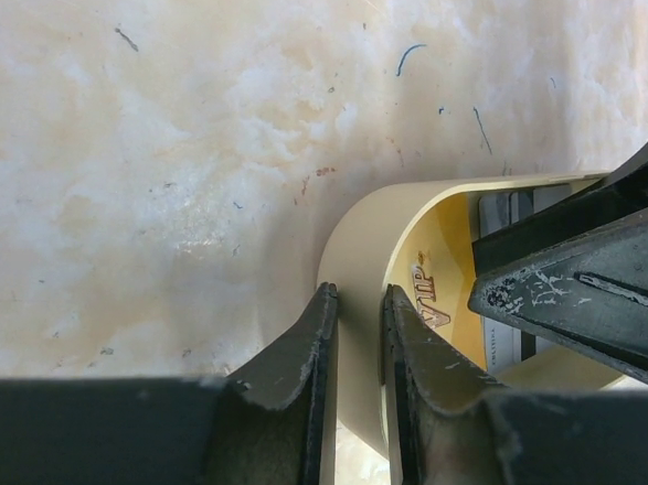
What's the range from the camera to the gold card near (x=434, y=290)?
Roughly 7.4 inches

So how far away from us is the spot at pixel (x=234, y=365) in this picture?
Roughly 6.2 inches

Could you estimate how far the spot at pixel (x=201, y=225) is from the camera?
Roughly 5.8 inches

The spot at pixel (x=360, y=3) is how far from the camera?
Roughly 6.7 inches

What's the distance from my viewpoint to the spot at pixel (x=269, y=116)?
Roughly 6.1 inches

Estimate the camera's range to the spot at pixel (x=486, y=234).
Roughly 8.1 inches

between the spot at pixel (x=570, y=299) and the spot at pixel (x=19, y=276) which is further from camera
The spot at pixel (x=570, y=299)

